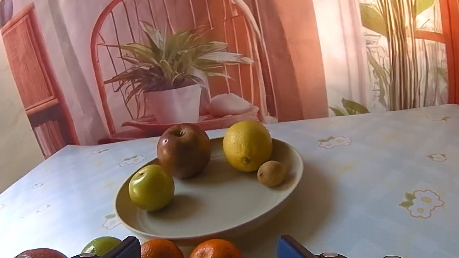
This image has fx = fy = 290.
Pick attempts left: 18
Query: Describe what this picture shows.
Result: A plate of fruit sits on a pale floral tablecloth, with more fruit at the bottom edge near the gripper and a backdrop showing a potted plant and a chair behind it.
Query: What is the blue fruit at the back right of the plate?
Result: It's yellow, and looks like a lemon.
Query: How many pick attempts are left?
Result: There are 18 pick attempts left.
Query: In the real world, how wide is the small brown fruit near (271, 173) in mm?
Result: around 29 mm
